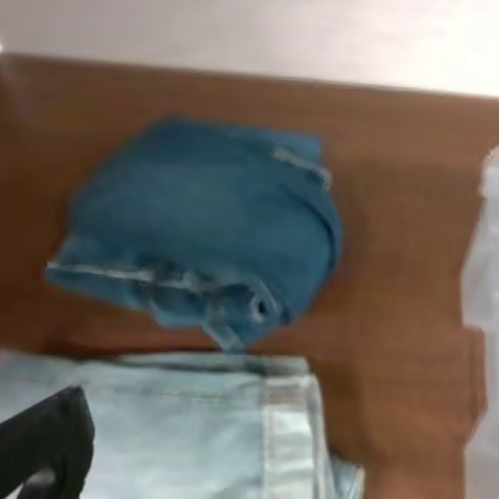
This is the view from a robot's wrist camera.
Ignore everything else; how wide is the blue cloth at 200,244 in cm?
24.5 centimeters
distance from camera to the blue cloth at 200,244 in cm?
35.7 centimeters
